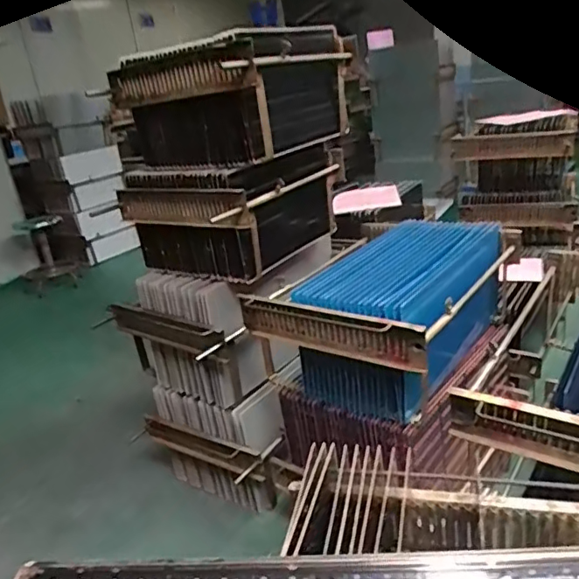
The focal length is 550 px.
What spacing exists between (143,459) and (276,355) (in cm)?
55.9

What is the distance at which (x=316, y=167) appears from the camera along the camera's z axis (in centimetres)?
136.4

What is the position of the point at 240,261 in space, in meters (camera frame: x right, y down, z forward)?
(-0.110, -0.061, 1.225)

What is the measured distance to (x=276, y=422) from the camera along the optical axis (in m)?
1.364

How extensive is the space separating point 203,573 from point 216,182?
0.954 metres

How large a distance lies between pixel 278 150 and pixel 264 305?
0.343m

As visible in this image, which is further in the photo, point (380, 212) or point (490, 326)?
point (380, 212)

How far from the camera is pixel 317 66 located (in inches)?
48.25

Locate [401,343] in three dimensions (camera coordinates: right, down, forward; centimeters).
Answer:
(19.1, 9.2, 94.2)

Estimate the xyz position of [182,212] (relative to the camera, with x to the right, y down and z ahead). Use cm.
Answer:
(-24.9, -18.0, 128.0)

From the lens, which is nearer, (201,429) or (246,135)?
(246,135)

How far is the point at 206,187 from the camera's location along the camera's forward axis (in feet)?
3.819

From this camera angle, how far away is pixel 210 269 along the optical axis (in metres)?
1.296

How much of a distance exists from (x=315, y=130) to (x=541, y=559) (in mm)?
1132

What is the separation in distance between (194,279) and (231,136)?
34.6 centimetres

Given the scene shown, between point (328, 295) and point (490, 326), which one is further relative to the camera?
point (490, 326)

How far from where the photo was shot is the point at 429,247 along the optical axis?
3.998ft

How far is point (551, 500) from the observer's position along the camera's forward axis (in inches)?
23.82

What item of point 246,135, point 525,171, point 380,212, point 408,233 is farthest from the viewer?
point 525,171

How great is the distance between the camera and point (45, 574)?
0.314m

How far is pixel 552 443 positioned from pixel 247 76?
0.818 metres

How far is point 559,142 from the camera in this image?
1.991m

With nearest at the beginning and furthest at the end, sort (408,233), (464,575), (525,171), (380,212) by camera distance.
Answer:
(464,575), (408,233), (380,212), (525,171)
